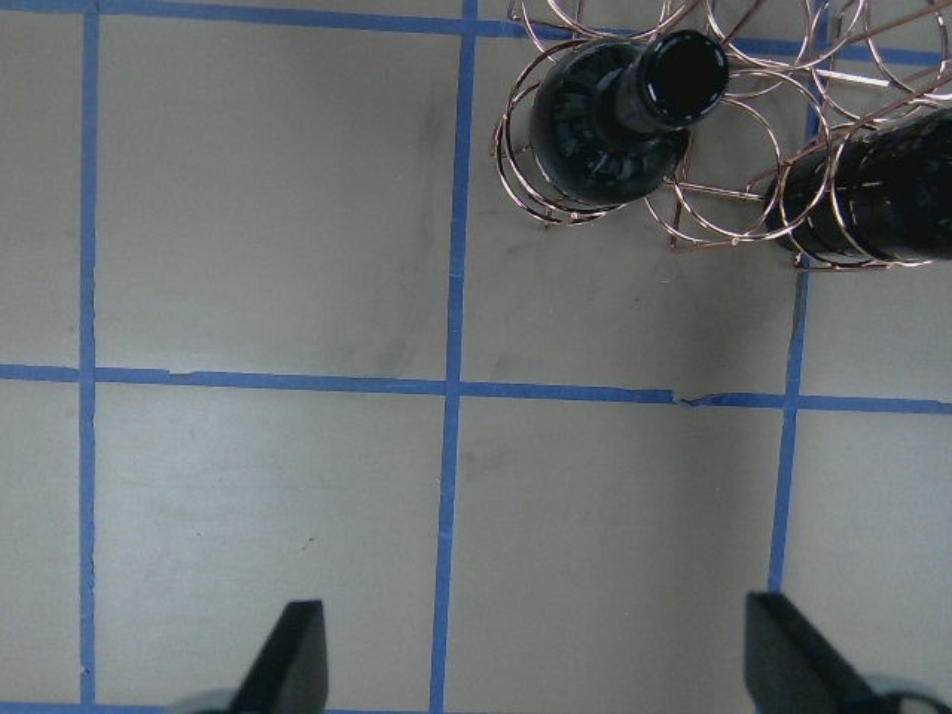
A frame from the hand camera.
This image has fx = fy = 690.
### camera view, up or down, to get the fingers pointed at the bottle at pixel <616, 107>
Up

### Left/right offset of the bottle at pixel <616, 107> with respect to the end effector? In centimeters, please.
Right: 3.8 centimeters

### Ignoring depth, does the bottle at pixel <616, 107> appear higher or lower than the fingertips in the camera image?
Higher

